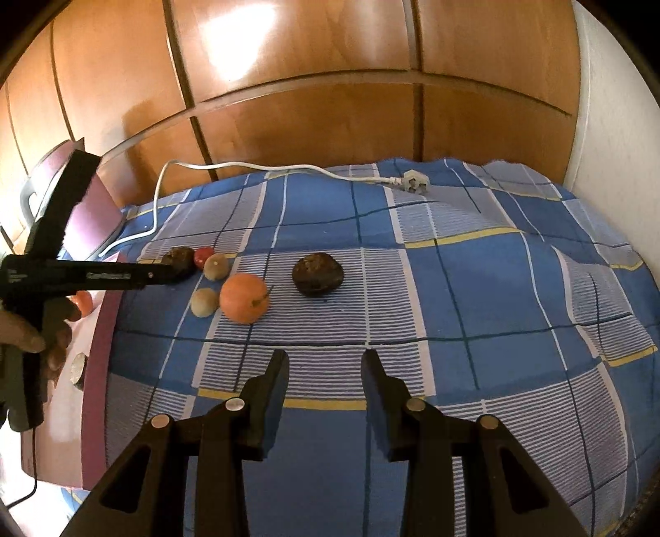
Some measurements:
Q: If the arm must stay on the far side of the dark wrinkled fruit located at (317, 274) from the red fruit located at (205, 252), which side of the dark wrinkled fruit located at (317, 274) should it be on, left or right?
[A] right [B] left
A: A
Q: To group a napkin with the red fruit located at (205, 252), which side of the photo, left or right, should it be placed on?
[A] right [B] left
A: B
